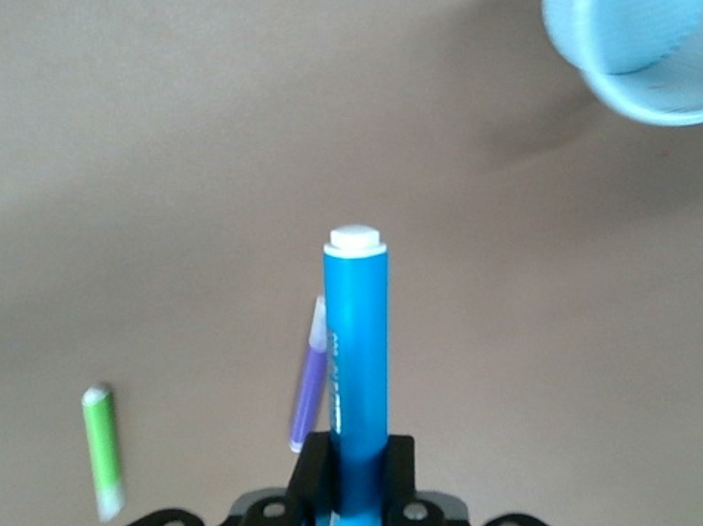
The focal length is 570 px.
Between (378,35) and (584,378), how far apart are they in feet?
0.880

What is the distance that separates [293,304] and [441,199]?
126mm

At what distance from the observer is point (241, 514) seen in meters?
0.125

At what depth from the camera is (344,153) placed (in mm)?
342

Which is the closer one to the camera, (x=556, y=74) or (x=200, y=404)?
(x=556, y=74)

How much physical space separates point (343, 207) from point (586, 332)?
0.604 ft

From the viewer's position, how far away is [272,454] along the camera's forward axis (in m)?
0.462

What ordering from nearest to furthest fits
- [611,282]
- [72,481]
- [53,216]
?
[611,282]
[53,216]
[72,481]

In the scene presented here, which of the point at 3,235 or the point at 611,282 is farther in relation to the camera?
the point at 3,235

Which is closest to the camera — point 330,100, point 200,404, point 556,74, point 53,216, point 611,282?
point 556,74

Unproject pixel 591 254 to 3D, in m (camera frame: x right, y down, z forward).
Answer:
(0.152, -0.005, 0.349)

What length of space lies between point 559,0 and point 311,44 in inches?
5.37

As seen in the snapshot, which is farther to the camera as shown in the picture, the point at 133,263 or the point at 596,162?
the point at 133,263

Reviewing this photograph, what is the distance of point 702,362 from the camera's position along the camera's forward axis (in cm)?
37.2

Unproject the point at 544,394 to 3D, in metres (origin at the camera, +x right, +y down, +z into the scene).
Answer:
(0.140, 0.096, 0.402)

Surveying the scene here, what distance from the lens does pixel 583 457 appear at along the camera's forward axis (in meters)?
0.423

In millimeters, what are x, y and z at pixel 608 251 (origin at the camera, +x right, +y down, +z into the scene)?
(162, -7, 346)

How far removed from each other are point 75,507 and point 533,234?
46.0 centimetres

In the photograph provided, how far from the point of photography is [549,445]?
422 mm

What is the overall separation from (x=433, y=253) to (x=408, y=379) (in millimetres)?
103

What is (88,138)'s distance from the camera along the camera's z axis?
361 millimetres

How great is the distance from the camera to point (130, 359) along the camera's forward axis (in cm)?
43.6

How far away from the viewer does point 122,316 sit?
418mm
